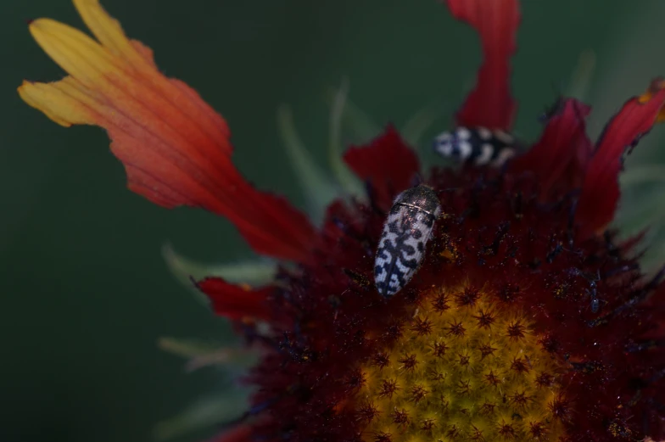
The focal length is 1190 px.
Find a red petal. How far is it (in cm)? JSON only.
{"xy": [159, 131], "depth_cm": 7.1}
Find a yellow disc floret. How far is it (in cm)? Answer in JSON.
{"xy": [462, 377], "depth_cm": 6.5}
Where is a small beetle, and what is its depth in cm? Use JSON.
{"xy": [405, 238], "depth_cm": 6.6}
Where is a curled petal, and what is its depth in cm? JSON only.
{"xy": [560, 150], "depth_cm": 7.3}
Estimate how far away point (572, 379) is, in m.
0.065
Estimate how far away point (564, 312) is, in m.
0.066
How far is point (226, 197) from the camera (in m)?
0.075
